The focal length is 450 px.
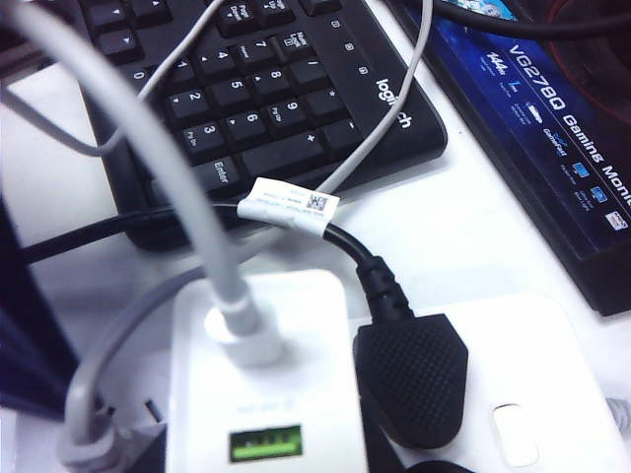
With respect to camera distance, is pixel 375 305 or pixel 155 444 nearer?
pixel 155 444

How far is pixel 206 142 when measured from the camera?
19.1cm

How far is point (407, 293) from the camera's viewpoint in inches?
7.52

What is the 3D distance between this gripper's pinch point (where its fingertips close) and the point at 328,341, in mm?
21

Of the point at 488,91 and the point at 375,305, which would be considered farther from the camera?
the point at 488,91

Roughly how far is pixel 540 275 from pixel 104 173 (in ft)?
0.663

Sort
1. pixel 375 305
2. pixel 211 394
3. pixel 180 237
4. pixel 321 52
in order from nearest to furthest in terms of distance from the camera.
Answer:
pixel 211 394, pixel 375 305, pixel 180 237, pixel 321 52

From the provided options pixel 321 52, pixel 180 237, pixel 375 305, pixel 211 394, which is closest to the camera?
pixel 211 394

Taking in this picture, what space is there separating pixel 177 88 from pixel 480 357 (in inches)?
6.48

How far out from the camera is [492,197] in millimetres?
215

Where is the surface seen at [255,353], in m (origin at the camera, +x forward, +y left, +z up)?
(0.081, 0.012, -0.021)

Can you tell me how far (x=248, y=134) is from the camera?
0.193m

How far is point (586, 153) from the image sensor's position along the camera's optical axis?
22.1cm

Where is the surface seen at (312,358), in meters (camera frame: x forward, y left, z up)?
(0.086, 0.002, -0.024)

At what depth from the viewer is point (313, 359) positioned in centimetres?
8.6

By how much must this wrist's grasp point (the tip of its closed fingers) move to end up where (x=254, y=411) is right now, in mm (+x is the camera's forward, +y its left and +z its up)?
(-13, 3, 5)

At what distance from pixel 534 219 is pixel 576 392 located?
0.090 metres

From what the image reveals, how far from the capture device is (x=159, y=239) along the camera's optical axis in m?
0.182

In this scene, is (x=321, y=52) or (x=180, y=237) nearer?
(x=180, y=237)

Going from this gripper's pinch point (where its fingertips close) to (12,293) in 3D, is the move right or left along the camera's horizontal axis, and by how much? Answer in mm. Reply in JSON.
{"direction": "left", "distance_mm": 62}

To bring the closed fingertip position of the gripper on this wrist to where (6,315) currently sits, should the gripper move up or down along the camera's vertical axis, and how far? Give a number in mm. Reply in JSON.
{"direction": "up", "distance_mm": 19}

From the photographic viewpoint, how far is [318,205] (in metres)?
0.169

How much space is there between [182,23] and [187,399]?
0.191 meters

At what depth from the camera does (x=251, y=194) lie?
176 mm

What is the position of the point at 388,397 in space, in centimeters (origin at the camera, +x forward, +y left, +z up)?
(12.5, -1.9, -4.5)

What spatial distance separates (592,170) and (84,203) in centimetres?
23.7
